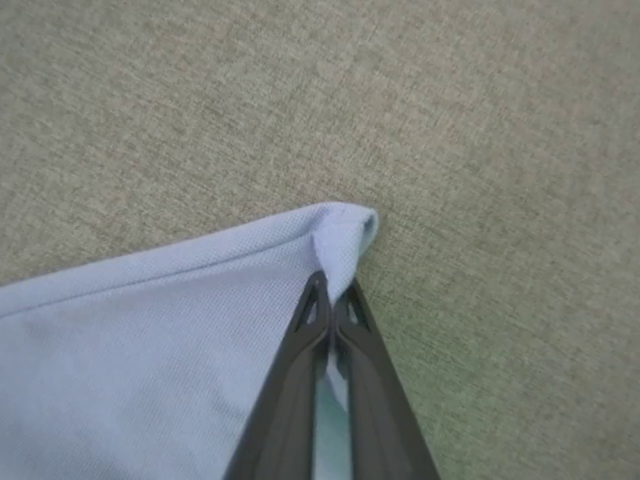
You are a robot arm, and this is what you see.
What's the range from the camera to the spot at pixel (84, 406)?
About 9.6 cm

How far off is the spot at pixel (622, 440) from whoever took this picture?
About 11.6 cm

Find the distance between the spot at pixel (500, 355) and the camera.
About 11.2 cm

